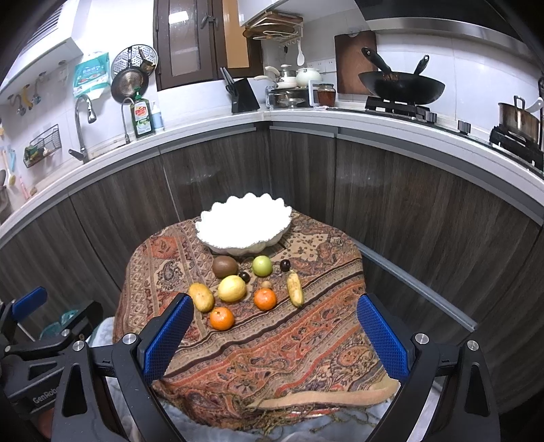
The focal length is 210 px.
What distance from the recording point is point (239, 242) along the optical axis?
2.000 feet

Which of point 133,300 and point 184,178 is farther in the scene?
point 184,178

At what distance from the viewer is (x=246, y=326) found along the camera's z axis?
384mm

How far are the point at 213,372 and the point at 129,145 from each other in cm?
70.2

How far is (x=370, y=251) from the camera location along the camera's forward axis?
623 millimetres

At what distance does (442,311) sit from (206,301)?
2.012 feet

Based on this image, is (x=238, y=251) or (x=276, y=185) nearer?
(x=238, y=251)

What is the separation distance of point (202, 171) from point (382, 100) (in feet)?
2.376

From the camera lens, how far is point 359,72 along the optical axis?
79.5 cm

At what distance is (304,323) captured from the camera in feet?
1.260

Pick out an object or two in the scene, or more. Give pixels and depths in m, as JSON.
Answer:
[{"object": "white scalloped bowl", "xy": [244, 226], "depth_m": 0.674}, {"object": "paisley cloth", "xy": [306, 340], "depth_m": 0.353}]

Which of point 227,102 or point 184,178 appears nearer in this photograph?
point 184,178

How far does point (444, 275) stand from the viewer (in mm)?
395

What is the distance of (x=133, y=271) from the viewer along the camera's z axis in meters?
0.523

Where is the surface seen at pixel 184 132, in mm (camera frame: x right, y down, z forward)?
(-317, -358, 630)

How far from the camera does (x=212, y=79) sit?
104.1 centimetres

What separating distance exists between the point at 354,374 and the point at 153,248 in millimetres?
662

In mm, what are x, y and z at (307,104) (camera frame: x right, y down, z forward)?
(184, -734, 1026)
